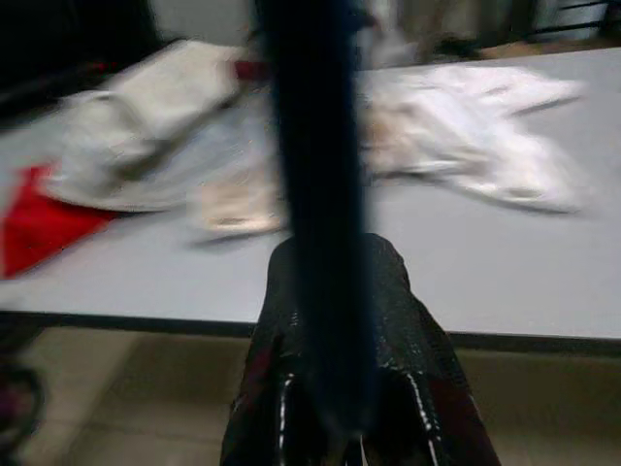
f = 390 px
Question: Which is closest to the camera between the point at <522, 86> and the point at <406, 113>?
Answer: point at <406, 113>

Question: Report the depth value at the point at <244, 167>. I need it in inches. Number only.
Answer: 15.1

Question: Let me know the depth of the point at <529, 286>. I need it in inches. Number only.
Answer: 10.6

Question: i need the depth for the point at <225, 320>
I need it in inches. Number only.
Answer: 10.3

Question: Tell me the distance from the camera to the point at <162, 298>. I need it in inches. Number only.
Answer: 11.2

Question: How far into the scene is the point at <454, 195>, counting from the camera? I need it in inches. Number only.
Answer: 14.8

